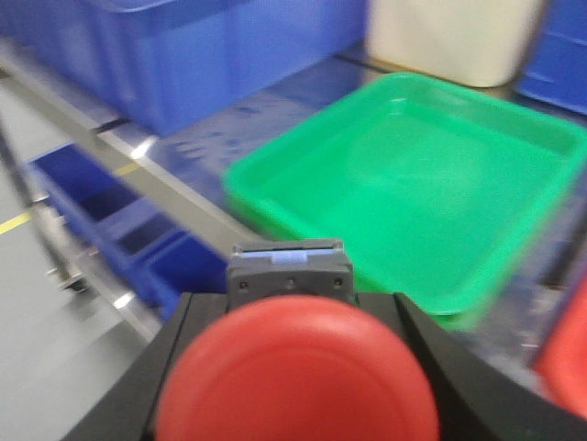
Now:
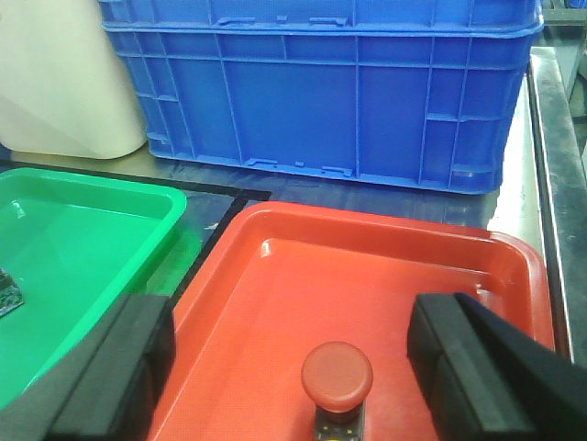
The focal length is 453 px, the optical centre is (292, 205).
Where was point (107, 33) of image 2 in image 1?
out of view
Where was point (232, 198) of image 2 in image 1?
out of view
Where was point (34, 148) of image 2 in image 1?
[403, 60]
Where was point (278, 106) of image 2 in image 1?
out of view
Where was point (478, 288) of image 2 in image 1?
out of view
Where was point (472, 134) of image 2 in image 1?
out of view
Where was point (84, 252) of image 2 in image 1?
[481, 156]
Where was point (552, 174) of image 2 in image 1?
out of view
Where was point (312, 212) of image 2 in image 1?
out of view
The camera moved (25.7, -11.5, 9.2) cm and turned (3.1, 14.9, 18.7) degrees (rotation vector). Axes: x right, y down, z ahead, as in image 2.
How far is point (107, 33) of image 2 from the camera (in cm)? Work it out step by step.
In image 1: out of view, so can't triangulate
Estimated depth ≈ 48.2 cm
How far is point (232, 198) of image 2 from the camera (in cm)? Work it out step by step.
In image 1: out of view, so can't triangulate
Estimated depth ≈ 50.0 cm
